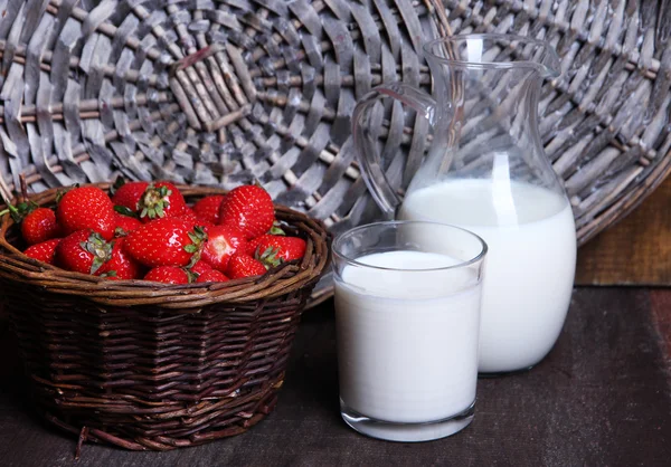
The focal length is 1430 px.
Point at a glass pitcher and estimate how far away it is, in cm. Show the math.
Pixel: (487, 182)
Opposite edges: (446, 38), (537, 360)
Size in pixels = sqrt((537 - 446)^2 + (360 - 38)^2) = 335 px
Real size: about 20.8 cm
Distance from the camera = focal length * real size / size in pixels = 1430 * 20.8 / 335 = 88.8 cm
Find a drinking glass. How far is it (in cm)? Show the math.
Pixel: (408, 329)
Opposite edges: (406, 440), (408, 221)
Size in pixels = sqrt((408 - 406)^2 + (440 - 221)^2) = 219 px
Real size: about 12.7 cm
Distance from the camera = focal length * real size / size in pixels = 1430 * 12.7 / 219 = 82.9 cm
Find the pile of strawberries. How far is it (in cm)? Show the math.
Pixel: (159, 232)
Opposite edges: (22, 228), (304, 241)
Size in pixels = sqrt((304 - 22)^2 + (241 - 228)^2) = 282 px
Real size: about 16.6 cm
Distance from the camera = focal length * real size / size in pixels = 1430 * 16.6 / 282 = 84.2 cm
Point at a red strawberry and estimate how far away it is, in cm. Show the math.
Pixel: (163, 242)
Opposite edges: (125, 245), (200, 240)
Size in pixels = sqrt((200 - 125)^2 + (245 - 240)^2) = 75 px
Real size: about 4.3 cm
Distance from the camera = focal length * real size / size in pixels = 1430 * 4.3 / 75 = 82.0 cm
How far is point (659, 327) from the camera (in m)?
0.979
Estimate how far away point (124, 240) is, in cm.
82.6
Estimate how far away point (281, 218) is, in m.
0.914
